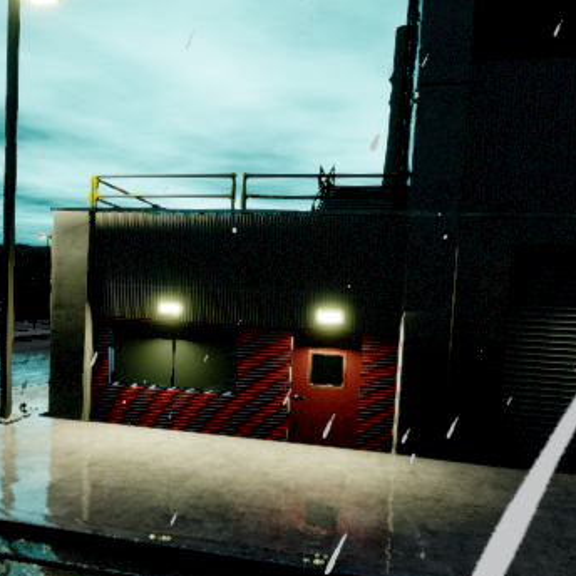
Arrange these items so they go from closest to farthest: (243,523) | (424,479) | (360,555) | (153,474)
(360,555)
(243,523)
(153,474)
(424,479)

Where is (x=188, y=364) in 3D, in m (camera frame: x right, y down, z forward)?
(-2.30, 1.78, 12.04)

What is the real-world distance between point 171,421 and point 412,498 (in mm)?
5849

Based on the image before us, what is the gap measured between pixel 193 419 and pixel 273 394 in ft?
6.45

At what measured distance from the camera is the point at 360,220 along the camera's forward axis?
11.4 metres

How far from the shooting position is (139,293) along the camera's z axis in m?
12.2

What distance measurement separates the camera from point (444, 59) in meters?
11.1

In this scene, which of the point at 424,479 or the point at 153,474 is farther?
the point at 424,479

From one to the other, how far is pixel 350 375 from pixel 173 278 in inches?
177

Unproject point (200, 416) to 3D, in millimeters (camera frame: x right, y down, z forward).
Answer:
(-2012, 2935, 11819)

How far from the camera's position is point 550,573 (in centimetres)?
619

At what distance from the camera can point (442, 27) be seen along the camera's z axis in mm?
11096

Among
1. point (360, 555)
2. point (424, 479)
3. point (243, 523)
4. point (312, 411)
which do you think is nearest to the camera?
point (360, 555)

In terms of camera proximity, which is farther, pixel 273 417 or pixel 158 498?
pixel 273 417

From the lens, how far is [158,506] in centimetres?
735

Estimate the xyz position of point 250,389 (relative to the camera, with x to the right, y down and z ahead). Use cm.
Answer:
(-86, 228, 1165)

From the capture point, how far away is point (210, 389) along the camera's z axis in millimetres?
11938

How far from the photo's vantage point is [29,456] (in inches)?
363

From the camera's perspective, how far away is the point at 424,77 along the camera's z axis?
1111 cm

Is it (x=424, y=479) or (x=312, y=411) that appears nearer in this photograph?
(x=424, y=479)

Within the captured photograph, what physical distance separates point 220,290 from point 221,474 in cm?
431

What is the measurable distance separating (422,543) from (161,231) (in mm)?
8412

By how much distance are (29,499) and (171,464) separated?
8.52 feet
